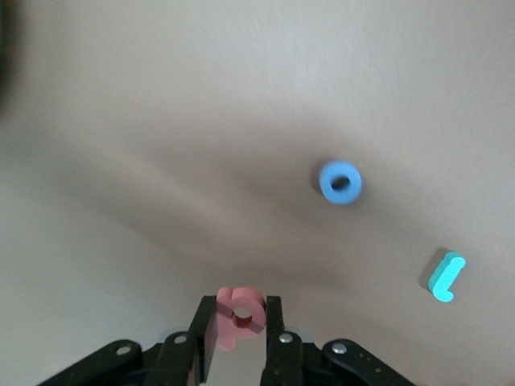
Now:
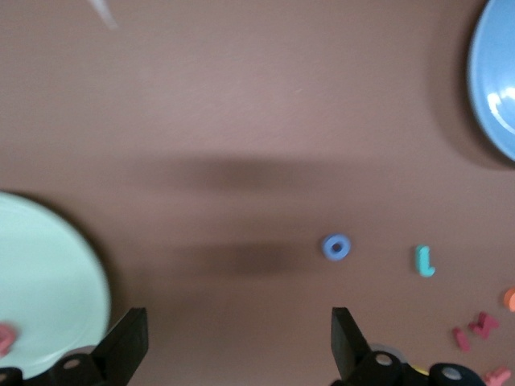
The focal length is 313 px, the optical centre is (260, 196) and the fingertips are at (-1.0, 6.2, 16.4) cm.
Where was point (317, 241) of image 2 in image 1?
[320, 159]
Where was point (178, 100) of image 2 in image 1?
out of view
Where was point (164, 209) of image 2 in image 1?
out of view
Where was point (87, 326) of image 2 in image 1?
out of view
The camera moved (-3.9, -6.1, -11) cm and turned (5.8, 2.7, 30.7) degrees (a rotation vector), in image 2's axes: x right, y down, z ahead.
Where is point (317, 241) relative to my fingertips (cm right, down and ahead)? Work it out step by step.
In image 1: (320, 159)
Lens distortion: small
Without the rotation = (320, 159) rotated by (-5.8, -2.7, -30.7) degrees = (286, 168)
Disparity in y = 168 − 241 = -73 px
Pixels from centre = 168 − 196 = -28 px
Depth = (focal length × move down − pixels from centre × move ahead) / disparity = (313 × (-6.1) − (-28) × (-11)) / (-73) = (-1909.3 − 308) / (-73) = -2217.3 / (-73) = 30.4 cm
Right of the camera = (x − centre x) × depth / focal length = (317 − 260) × 30.4 / 313 = 5.5 cm
Down from the camera = (y − centre y) × depth / focal length = (241 − 196) × 30.4 / 313 = 4.4 cm
Offset = (right, down, depth) − fingertips = (5.5, 4.4, 30.4) − (-1.0, 6.2, 16.4) = (6.5, -1.8, 14.0) cm
Would closing now pinch that exact spot? no
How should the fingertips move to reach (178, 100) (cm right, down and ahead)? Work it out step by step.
In image 1: out of view, so can't triangulate
Depth by eye ≈ 26.9 cm
Right of the camera = (x − centre x) × depth / focal length = (178 − 260) × 26.9 / 313 = -7.0 cm
Down from the camera = (y − centre y) × depth / focal length = (100 − 196) × 26.9 / 313 = -8.3 cm
Offset = (right, down, depth) − fingertips = (-7.0, -8.3, 26.9) − (-1.0, 6.2, 16.4) = (-6.0, -14.5, 10.5) cm
Would closing now pinch that exact spot? no
